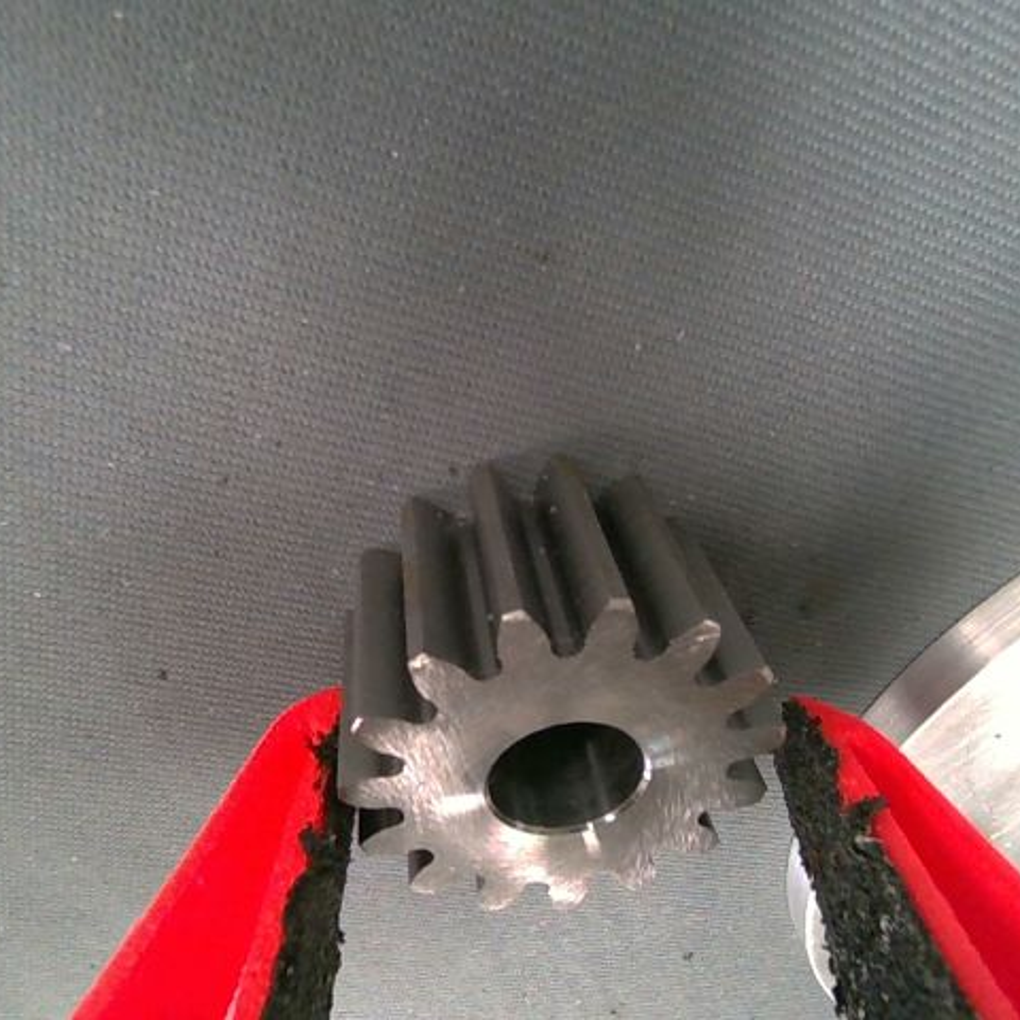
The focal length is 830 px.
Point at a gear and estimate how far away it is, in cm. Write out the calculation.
Position in the image: (474, 689)
Edges: (339, 780), (725, 598)
Size in pixels = sqrt((725 - 339)^2 + (780 - 598)^2) = 427 px
Actual size: about 4.0 cm
Distance = focal length * actual size / size in pixels = 830 * 4.0 / 427 = 7.8 cm
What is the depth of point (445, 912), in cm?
12.6
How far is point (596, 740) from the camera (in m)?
0.087
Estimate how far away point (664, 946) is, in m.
0.139
